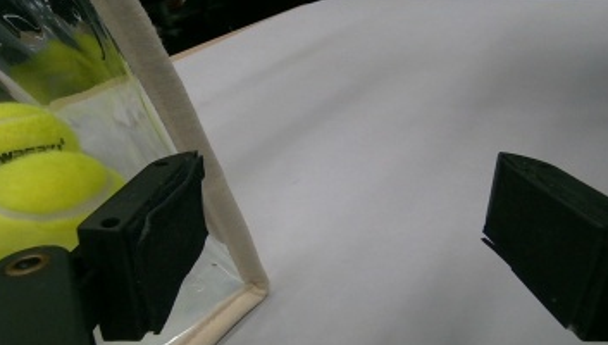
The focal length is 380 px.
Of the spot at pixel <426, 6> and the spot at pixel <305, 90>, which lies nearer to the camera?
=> spot at pixel <305, 90>
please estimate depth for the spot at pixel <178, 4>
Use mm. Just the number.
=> 1545
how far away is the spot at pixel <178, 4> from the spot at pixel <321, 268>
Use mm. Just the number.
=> 1635
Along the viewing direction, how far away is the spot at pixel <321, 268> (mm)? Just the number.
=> 178
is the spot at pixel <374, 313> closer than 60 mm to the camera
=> No.
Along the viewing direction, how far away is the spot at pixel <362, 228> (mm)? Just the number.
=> 195
